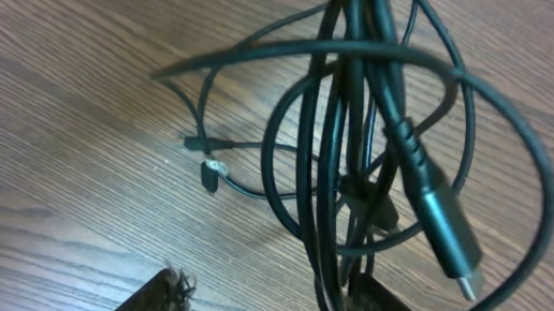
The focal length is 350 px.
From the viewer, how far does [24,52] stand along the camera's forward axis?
10.64 inches

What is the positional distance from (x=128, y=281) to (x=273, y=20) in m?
0.245

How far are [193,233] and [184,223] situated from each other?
0.011 metres

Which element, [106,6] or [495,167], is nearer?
[106,6]

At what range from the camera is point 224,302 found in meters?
0.289

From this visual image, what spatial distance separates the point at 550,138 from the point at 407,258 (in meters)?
0.171

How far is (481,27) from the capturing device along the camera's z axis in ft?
1.013

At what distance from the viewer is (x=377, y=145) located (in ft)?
0.987

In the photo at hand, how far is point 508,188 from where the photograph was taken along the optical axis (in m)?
0.313

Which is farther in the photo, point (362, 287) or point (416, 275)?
point (416, 275)

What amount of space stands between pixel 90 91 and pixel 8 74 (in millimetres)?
64

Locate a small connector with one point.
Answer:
[209, 173]

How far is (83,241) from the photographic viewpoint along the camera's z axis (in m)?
0.276

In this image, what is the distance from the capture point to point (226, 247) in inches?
11.35

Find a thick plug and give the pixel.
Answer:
[437, 228]

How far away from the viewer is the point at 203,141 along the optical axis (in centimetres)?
28.5

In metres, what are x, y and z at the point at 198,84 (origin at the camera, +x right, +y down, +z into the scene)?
(-0.064, -0.058, 0.284)

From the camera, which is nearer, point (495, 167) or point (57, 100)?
point (57, 100)

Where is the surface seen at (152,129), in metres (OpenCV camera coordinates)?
(-0.100, -0.021, 0.281)
